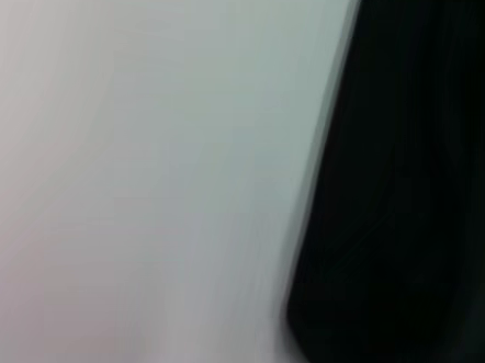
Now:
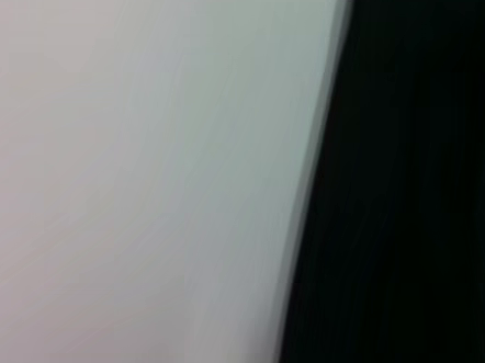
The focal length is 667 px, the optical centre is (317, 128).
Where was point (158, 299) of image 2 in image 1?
[214, 136]
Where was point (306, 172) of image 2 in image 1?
[338, 57]
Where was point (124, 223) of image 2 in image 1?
[190, 59]
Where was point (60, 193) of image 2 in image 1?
[140, 17]
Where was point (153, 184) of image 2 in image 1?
[214, 31]
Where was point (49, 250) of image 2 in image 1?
[129, 66]
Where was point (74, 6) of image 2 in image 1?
out of view
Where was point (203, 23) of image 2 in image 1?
out of view
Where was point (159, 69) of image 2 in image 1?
out of view
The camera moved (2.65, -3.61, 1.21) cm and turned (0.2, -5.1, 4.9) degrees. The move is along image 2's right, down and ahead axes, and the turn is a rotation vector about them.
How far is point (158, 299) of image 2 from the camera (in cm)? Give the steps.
Same point in image 1: (214, 136)
Lens distortion: small
With the camera's turn undone = (214, 136) rotated by (-0.2, 5.1, -4.9) degrees = (275, 144)
Disparity in y = 144 - 299 = -155 px
Pixels from centre = 144 - 128 = 16 px
Depth = (focal length * move down - pixels from centre * move ahead) / disparity = (667 * (-3.61) - 16 * 1.21) / (-155) = (-2407.87 - 19.36) / (-155) = -2427.23 / (-155) = 15.7 cm
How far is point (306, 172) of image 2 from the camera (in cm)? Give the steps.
Same point in image 1: (338, 57)
Lens distortion: small
With the camera's turn undone = (338, 57) rotated by (-0.2, 5.1, -4.9) degrees = (392, 55)
Disparity in y = 55 - 172 = -117 px
Pixels from centre = 55 - 128 = -73 px
Depth = (focal length * move down - pixels from centre * move ahead) / disparity = (667 * (-3.61) - (-73) * 1.21) / (-117) = (-2407.87 - (-88.33)) / (-117) = -2319.54 / (-117) = 19.8 cm
